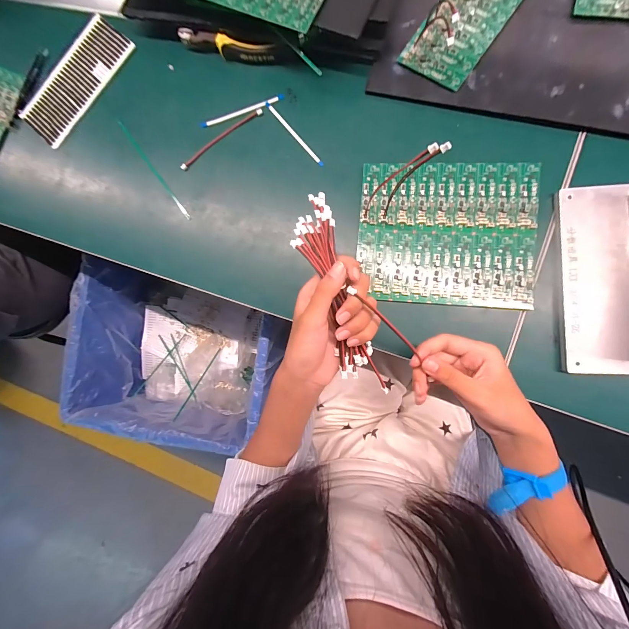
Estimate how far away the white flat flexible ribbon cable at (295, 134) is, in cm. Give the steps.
Opposite edges: (268, 105), (321, 165)
True size ≈ 10.5 cm
Size in the image = sqrt((321 - 268)^2 + (165 - 105)^2) = 80 px
Focal length ≈ 300 px
Depth = focal length * true size / size in the image = 300 * 10.5 / 80 = 39.4 cm
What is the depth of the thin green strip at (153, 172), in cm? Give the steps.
Opposite edges: (117, 120), (189, 219)
True size ≈ 17.3 cm
Size in the image = sqrt((189 - 117)^2 + (219 - 120)^2) = 122 px
Depth = focal length * true size / size in the image = 300 * 17.3 / 122 = 42.5 cm
